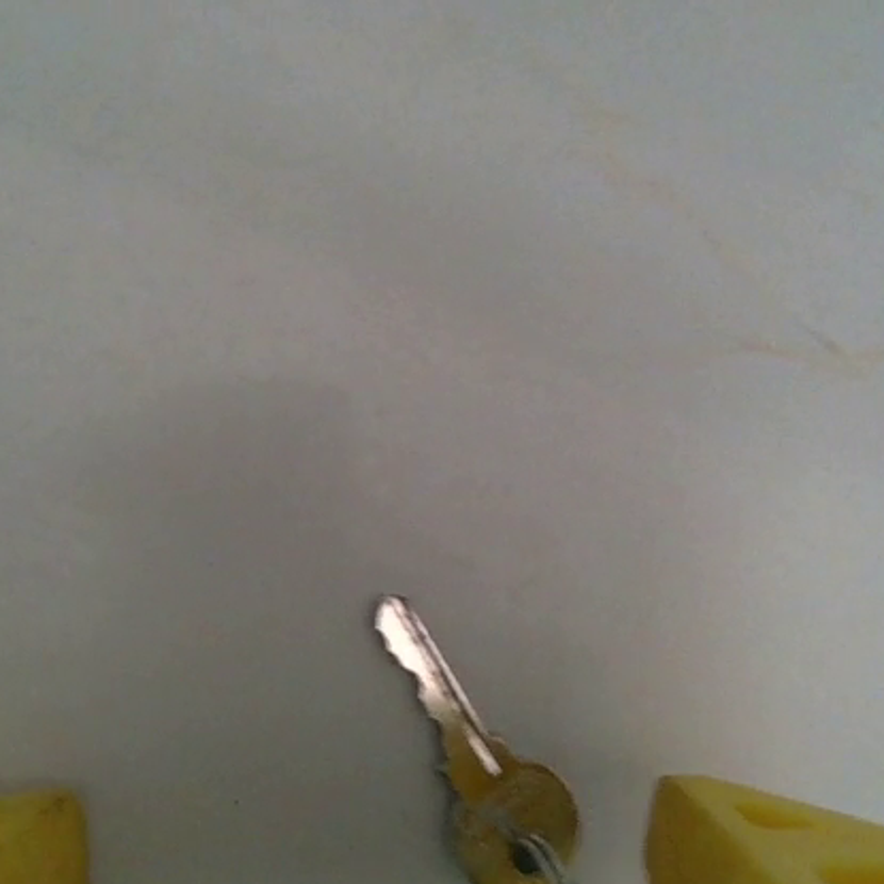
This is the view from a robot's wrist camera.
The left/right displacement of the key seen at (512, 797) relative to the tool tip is 0.7in to the right.
